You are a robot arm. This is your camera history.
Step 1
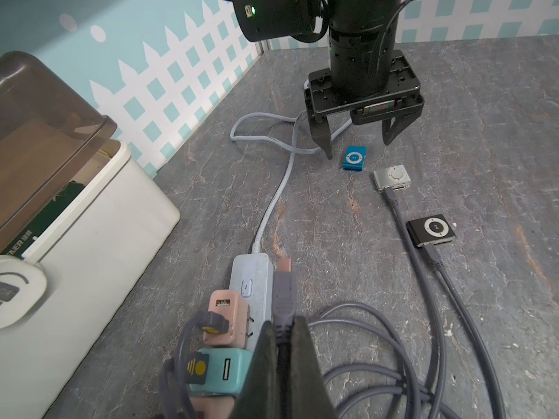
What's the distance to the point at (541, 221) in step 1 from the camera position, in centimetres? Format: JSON {"result_cm": 24.2}
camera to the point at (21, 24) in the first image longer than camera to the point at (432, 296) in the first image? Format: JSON {"result": true}
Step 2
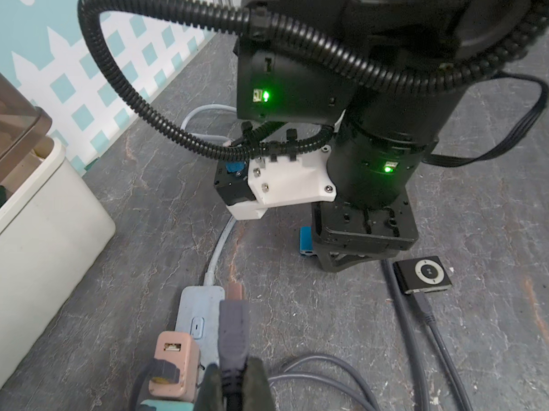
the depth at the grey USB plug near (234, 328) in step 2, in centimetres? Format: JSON {"result_cm": 9.6}
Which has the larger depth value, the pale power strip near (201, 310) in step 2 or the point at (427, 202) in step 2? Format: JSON {"result": "point at (427, 202) in step 2"}
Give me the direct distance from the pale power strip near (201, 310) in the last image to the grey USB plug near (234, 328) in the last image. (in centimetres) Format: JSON {"result_cm": 19.2}
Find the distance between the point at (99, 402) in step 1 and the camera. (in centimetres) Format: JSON {"result_cm": 25.7}
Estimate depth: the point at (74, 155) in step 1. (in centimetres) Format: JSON {"result_cm": 22.5}
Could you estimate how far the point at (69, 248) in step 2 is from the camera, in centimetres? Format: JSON {"result_cm": 29.2}
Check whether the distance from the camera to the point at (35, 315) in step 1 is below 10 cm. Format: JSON {"result": false}
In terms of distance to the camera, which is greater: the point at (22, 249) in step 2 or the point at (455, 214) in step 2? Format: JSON {"result": "point at (455, 214) in step 2"}
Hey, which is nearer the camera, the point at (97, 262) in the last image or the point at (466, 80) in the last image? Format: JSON {"result": "point at (466, 80) in the last image"}
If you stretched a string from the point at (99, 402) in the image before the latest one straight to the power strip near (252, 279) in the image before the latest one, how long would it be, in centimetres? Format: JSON {"result_cm": 20.2}
